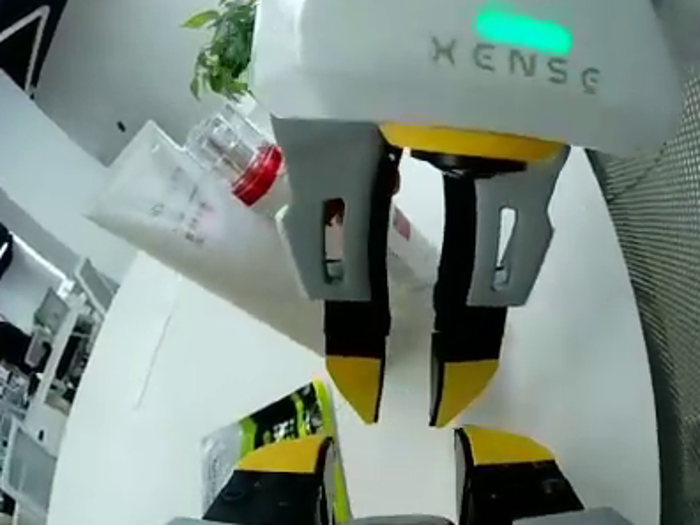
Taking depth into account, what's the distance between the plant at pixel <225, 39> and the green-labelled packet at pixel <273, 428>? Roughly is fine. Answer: 0.92 meters.
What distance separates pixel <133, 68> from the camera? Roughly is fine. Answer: 2.33 meters.
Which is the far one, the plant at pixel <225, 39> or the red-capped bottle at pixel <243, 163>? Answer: The plant.
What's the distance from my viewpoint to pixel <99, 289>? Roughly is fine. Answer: 1.65 meters.
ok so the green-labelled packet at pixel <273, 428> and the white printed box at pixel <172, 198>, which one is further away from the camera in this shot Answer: The green-labelled packet.
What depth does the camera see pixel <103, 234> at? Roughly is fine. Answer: 2.40 meters.
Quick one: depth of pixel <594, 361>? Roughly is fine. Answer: 0.15 meters.
